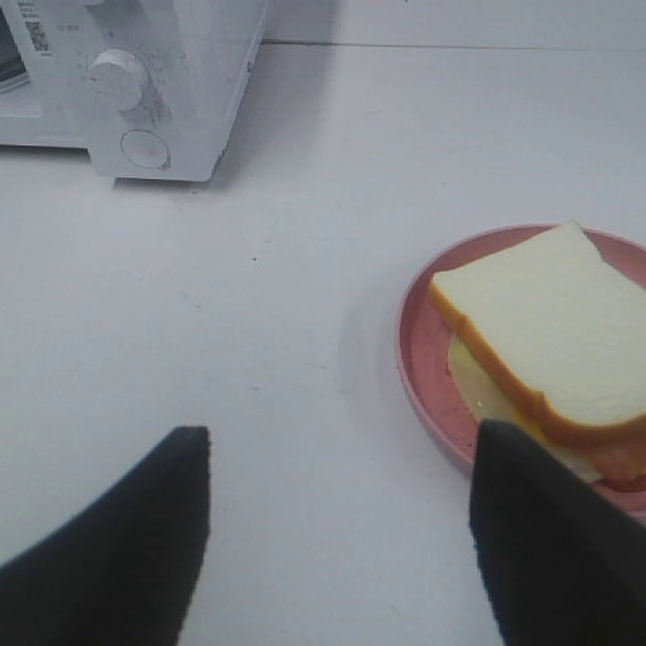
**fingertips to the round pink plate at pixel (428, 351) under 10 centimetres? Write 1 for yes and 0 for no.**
0

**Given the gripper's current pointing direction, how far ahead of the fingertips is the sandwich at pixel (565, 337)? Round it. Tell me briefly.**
Approximately 23 centimetres.

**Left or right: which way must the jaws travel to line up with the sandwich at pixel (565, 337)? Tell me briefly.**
Right, that's it.

